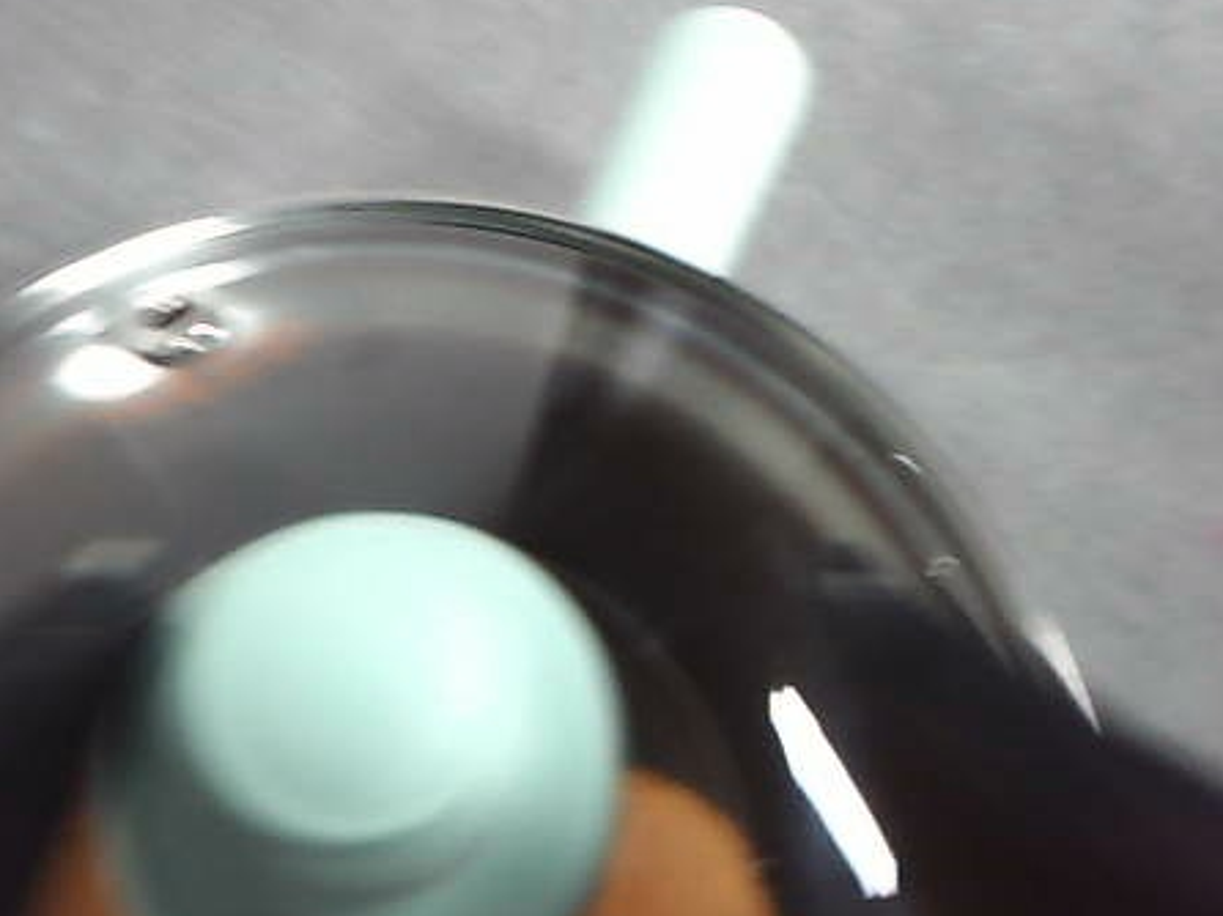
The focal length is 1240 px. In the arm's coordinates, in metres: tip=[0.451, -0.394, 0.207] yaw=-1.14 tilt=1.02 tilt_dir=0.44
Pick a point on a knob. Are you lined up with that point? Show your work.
Knob: pixel (360, 714)
Where the gripper would land if it went straight down: (486, 588)
Gap right in the picture ≈ -0.011 m
Gap up in the picture ≈ -0.017 m
Picture right, in the arm's axes = (cos(yaw), sin(yaw)) = (cos(-1.14), sin(-1.14)) = (0.418, -0.909)
Picture up, in the arm's axes = (-sin(yaw), cos(yaw)) = (0.909, 0.418)
Move = gap right · picture right + gap up · picture up = -0.011 · (0.418, -0.909) + (-0.017) · (0.909, 0.418) = (-0.020, 0.003) m
Goal = tip + move = (0.451, -0.394) + (-0.020, 0.003) = (0.431, -0.391) m
Length of the move = √((-0.020)² + 0.003²) = 0.02022 m
Lined up (within 0.02 m)? 0.02022 ≥ 0.02, so no
